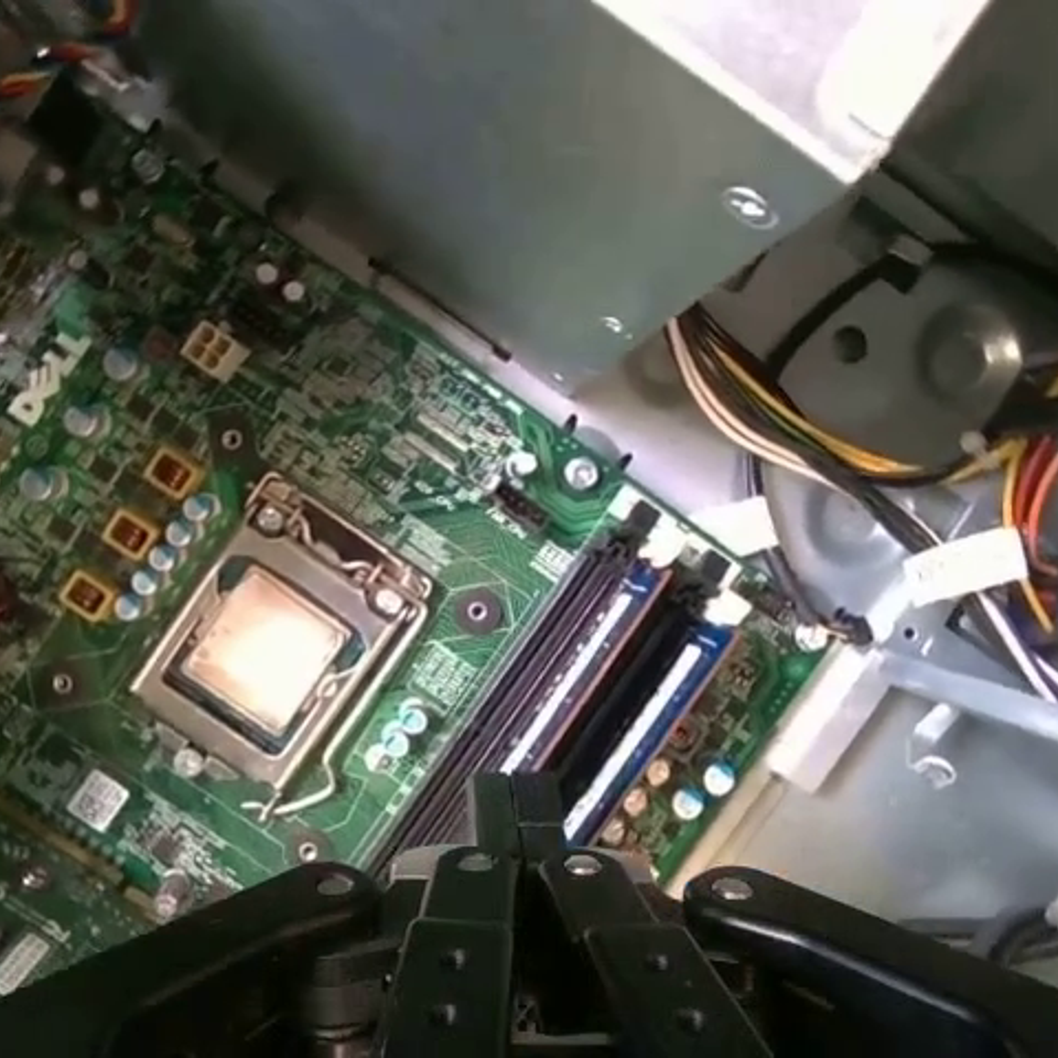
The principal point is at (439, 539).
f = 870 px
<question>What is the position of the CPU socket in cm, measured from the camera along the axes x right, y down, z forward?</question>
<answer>(-3.2, 1.8, 21.4)</answer>
